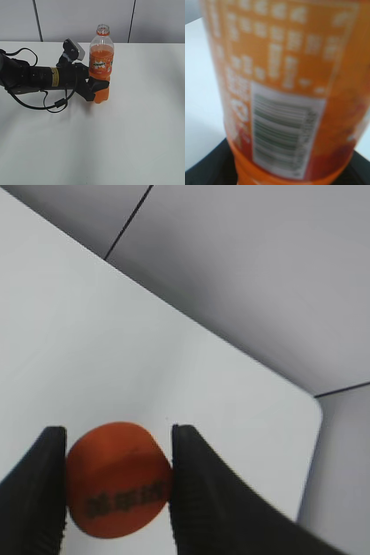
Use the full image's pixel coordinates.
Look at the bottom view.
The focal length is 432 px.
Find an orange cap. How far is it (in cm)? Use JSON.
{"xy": [119, 479], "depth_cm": 10.8}
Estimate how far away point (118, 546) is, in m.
0.482
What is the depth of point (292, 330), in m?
0.652
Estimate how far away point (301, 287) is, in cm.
58.3
